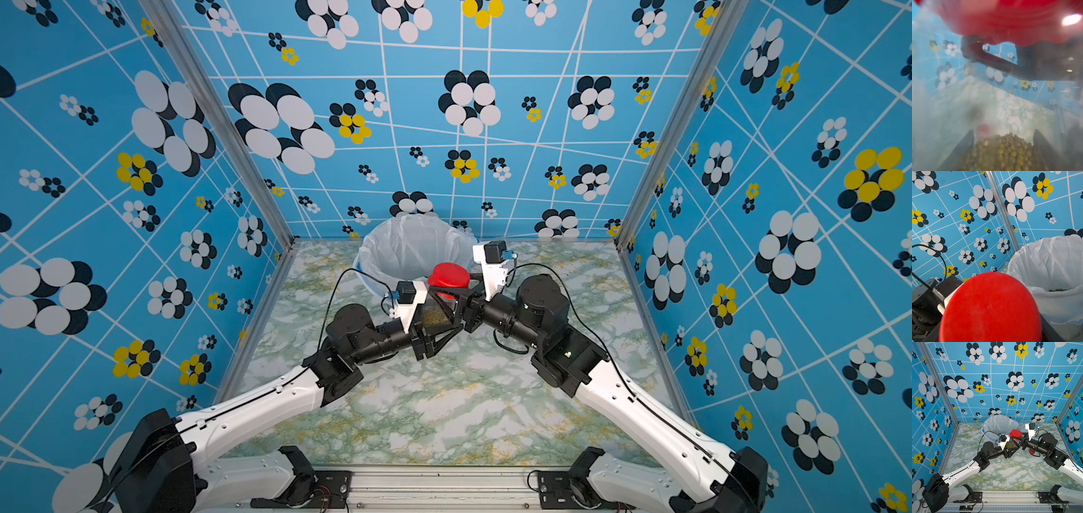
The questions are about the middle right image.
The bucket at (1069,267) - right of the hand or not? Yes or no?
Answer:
Yes
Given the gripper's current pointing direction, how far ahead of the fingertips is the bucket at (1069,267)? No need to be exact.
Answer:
I'd say 23 centimetres.
